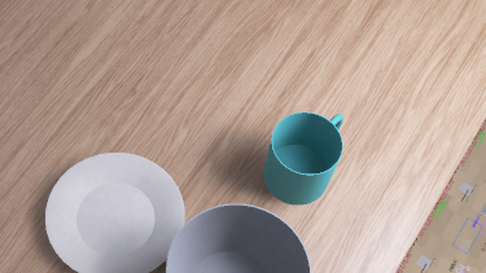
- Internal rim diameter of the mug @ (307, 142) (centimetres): 9.1
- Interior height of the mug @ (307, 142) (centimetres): 9.1
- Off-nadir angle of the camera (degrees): 29
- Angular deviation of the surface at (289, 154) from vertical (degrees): 90
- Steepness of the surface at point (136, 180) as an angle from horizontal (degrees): 21
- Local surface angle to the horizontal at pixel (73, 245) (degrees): 21
